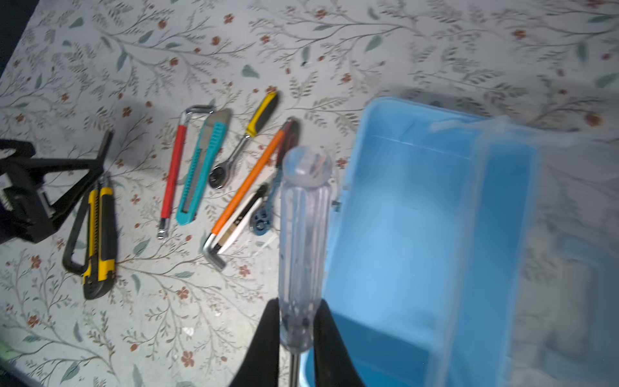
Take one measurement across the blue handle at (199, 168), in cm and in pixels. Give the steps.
Physical size ≈ 13.9 cm
Endpoints: (180, 223), (217, 122)
Apparent size = √((217 − 180)² + (223 − 122)²) = 108 px
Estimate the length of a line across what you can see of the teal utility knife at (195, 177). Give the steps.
Physical size ≈ 15.7 cm
Endpoints: (179, 223), (221, 110)
Apparent size = √((221 − 179)² + (223 − 110)²) = 121 px
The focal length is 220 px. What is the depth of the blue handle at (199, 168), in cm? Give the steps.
Distance from the camera = focal length × physical size ÷ apparent size = 220 × 13.9 ÷ 108 = 28.3 cm
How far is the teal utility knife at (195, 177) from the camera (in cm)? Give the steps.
Distance from the camera = focal length × physical size ÷ apparent size = 220 × 15.7 ÷ 121 = 28.5 cm
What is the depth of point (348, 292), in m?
0.26
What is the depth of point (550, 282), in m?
0.23
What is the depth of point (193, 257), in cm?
29.3
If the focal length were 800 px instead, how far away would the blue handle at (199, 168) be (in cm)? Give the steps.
Distance from the camera = focal length × physical size ÷ apparent size = 800 × 13.9 ÷ 108 = 103.0 cm
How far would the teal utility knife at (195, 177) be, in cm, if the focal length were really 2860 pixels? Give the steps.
Distance from the camera = focal length × physical size ÷ apparent size = 2860 × 15.7 ÷ 121 = 371.1 cm
